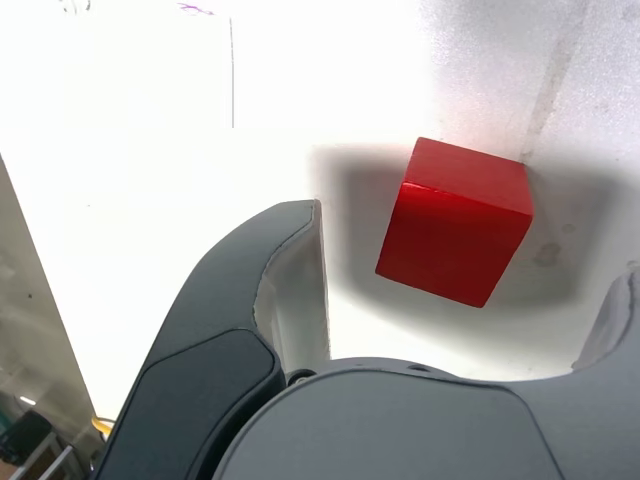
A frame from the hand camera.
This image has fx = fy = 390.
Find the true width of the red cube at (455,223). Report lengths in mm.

Around 40 millimeters

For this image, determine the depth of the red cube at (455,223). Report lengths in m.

Around 0.122 meters

